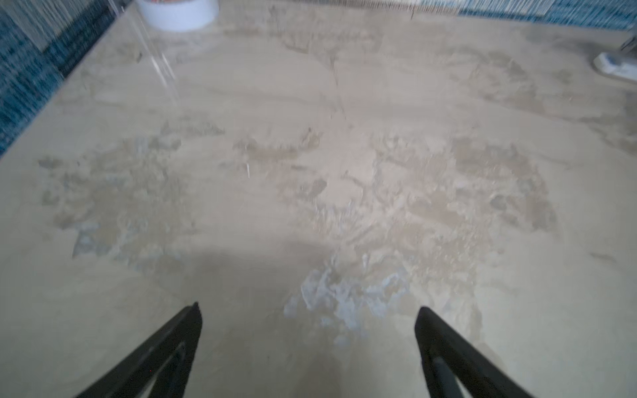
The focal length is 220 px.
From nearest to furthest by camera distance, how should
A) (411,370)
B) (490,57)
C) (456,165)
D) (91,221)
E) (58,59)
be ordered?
1. (411,370)
2. (91,221)
3. (456,165)
4. (58,59)
5. (490,57)

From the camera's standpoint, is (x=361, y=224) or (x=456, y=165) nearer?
(x=361, y=224)

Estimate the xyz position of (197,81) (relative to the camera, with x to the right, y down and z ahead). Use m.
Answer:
(-0.109, -0.103, 0.220)

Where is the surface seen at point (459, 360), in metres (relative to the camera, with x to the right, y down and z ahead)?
(0.047, 0.048, 0.069)

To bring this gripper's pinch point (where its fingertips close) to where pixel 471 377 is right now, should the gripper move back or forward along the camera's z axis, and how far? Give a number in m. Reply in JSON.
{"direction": "back", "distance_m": 0.031}

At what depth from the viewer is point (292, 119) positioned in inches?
7.96

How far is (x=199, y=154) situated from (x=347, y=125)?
12.8 centimetres

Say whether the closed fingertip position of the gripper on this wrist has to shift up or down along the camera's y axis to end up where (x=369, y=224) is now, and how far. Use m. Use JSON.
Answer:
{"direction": "up", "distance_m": 0.030}

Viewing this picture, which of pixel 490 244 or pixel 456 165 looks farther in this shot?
pixel 456 165

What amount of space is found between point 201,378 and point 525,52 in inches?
17.70

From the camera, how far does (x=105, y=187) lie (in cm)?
15.9

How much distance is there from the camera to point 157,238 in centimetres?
14.4

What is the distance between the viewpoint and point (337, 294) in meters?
0.134

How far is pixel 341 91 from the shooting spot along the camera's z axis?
0.738 feet

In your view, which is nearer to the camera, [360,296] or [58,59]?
[360,296]

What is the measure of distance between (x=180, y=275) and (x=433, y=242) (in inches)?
6.52

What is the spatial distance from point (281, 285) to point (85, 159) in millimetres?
175

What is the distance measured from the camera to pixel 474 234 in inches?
6.24

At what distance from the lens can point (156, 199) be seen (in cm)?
15.8

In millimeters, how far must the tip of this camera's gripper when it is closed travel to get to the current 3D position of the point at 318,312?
37

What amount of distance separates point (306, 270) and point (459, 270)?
3.97 inches

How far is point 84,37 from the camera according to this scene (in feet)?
0.834

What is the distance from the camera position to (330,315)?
12.9cm

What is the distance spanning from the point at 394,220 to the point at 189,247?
0.460ft

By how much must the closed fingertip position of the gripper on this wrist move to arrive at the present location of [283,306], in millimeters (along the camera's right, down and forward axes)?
(-15, 11, 35)

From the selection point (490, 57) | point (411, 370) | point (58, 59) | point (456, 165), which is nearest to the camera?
point (411, 370)

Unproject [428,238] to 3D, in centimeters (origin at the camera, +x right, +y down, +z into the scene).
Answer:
(8.3, 3.0, 15.5)
